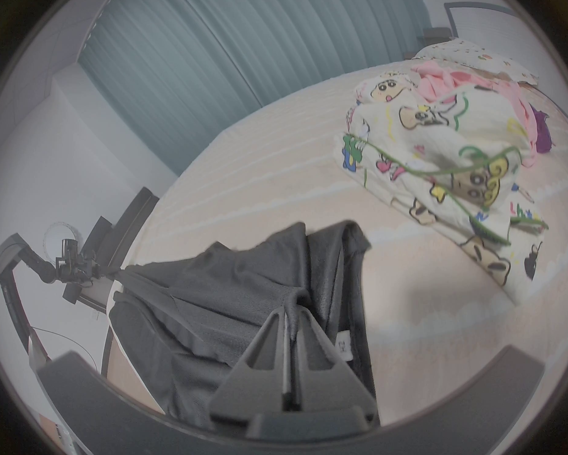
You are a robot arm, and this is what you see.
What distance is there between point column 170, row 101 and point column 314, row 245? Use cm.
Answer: about 216.6 cm
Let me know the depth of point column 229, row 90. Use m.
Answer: about 1.143 m
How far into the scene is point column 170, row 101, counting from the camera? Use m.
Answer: about 1.200 m
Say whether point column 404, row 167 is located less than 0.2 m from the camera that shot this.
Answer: yes
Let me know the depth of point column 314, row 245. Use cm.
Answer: about 13.0 cm
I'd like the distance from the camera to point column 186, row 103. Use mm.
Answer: about 1251 mm
